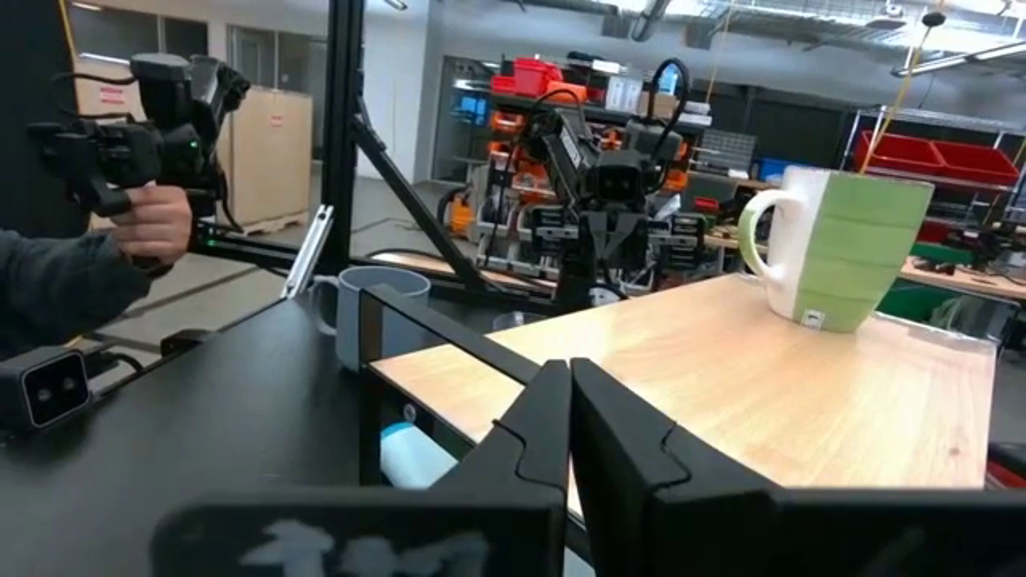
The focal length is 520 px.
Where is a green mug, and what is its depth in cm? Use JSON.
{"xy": [848, 249], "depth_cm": 31.7}
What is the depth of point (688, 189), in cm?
269.8
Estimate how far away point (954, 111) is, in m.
3.732
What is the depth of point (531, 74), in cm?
224.4
